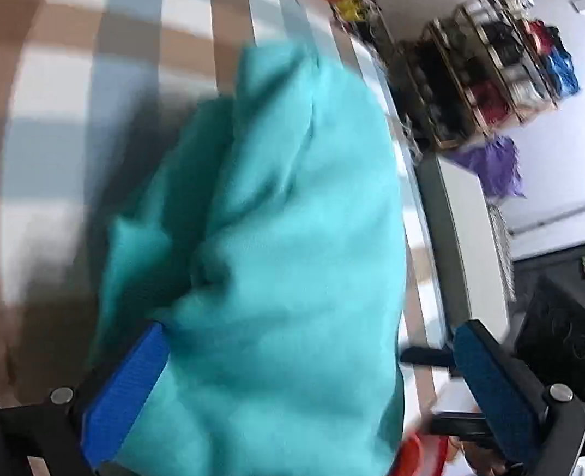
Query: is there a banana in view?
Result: no
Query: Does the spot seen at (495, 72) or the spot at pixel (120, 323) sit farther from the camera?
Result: spot seen at (495, 72)
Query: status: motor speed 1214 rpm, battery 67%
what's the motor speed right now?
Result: 1214 rpm
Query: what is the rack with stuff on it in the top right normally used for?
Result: it's used for storing and holding things.
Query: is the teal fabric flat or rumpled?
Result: rumpled
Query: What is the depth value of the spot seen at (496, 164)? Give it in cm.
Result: 112.3
